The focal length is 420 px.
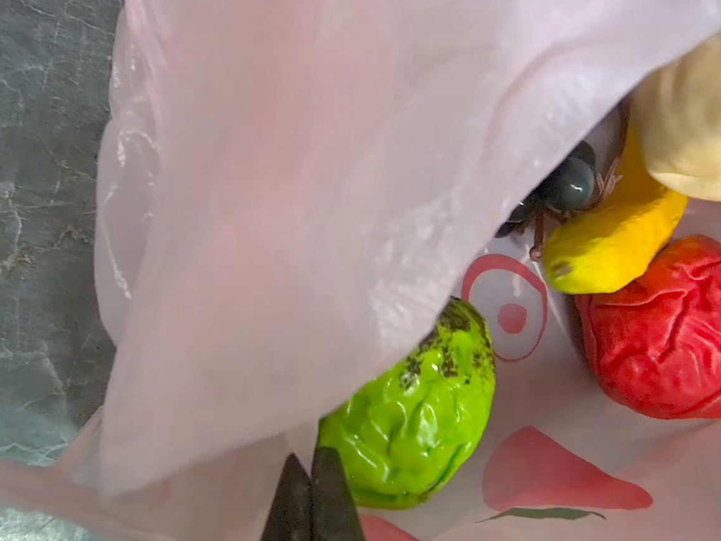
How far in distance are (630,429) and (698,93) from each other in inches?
4.82

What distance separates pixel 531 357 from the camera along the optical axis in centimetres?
18.4

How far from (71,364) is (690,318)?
21.8 cm

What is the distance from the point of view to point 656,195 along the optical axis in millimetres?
147

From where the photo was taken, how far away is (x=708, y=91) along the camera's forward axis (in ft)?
0.36

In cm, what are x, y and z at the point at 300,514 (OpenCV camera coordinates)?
(-1.1, 4.0, 7.6)

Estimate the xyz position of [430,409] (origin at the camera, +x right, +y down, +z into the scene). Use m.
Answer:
(0.016, 0.032, 0.109)

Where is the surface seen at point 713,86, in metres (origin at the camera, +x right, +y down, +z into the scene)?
(0.083, -0.041, 0.108)

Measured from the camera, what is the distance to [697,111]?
0.11m

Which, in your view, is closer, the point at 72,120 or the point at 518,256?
the point at 72,120

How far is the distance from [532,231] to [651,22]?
0.12 meters

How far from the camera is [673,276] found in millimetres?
171

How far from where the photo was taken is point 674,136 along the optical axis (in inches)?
4.70

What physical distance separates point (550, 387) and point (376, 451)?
0.338 feet

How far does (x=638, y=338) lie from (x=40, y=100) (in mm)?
232

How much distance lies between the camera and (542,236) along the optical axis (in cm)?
17.7

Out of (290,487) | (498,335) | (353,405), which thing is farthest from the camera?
(498,335)

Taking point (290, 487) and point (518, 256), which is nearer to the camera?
point (290, 487)

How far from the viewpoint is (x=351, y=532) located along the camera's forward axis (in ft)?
0.22

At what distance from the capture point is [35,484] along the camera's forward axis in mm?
125

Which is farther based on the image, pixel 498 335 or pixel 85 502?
pixel 498 335

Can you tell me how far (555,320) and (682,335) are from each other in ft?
0.13

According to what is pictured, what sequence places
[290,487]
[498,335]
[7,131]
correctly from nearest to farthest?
1. [290,487]
2. [7,131]
3. [498,335]
